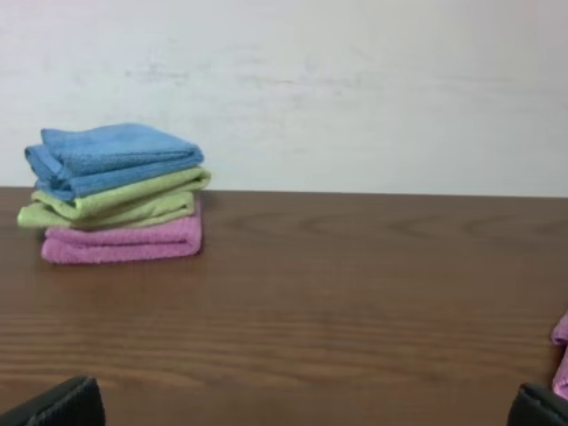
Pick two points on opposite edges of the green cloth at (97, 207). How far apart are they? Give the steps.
Real span ~ 17.8 cm
Endpoints: (17, 219), (191, 193)
Apparent span = sqrt((191 - 17)**2 + (219 - 193)**2) = 176 px
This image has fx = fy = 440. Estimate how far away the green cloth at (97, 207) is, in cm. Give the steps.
Depth = focal length * real span / apparent span = 440 * 17.8 / 176 = 44.5 cm
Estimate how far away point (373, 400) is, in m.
0.313
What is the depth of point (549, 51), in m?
0.596
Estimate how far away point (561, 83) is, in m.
0.614
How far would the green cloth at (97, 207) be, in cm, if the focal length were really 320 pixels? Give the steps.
Depth = focal length * real span / apparent span = 320 * 17.8 / 176 = 32.4 cm
